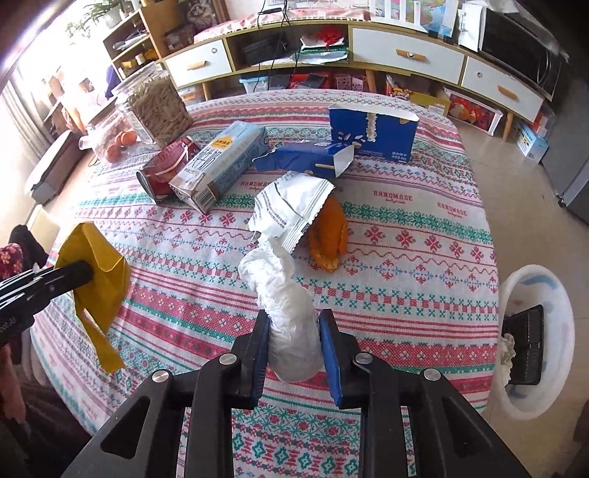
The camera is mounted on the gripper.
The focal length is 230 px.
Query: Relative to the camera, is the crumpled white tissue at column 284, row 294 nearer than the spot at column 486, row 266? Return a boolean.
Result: true
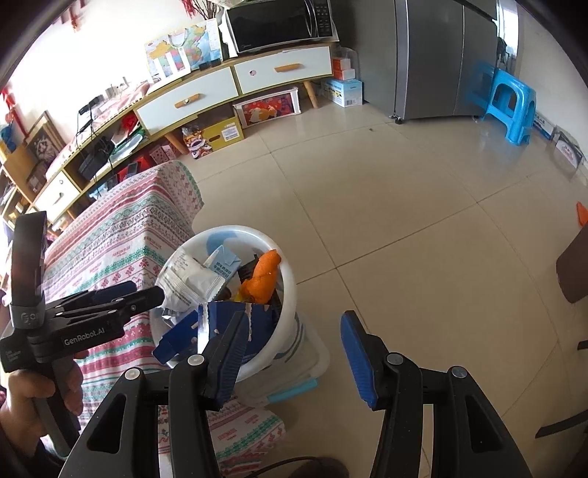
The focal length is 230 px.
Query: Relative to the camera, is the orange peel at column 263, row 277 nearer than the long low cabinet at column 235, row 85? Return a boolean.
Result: true
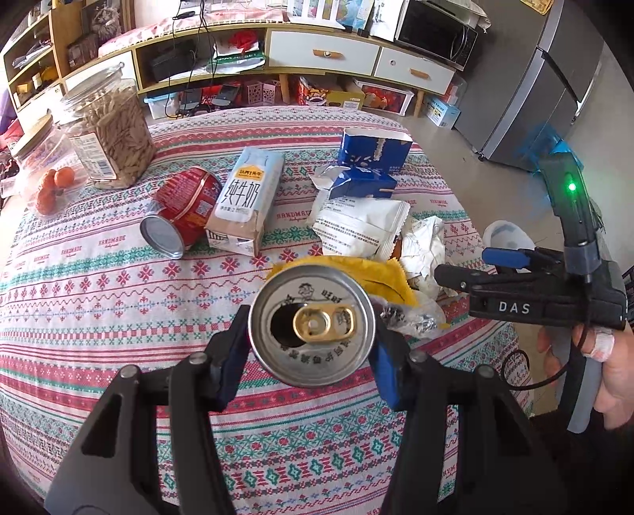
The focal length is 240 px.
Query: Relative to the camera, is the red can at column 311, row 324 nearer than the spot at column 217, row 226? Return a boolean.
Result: true
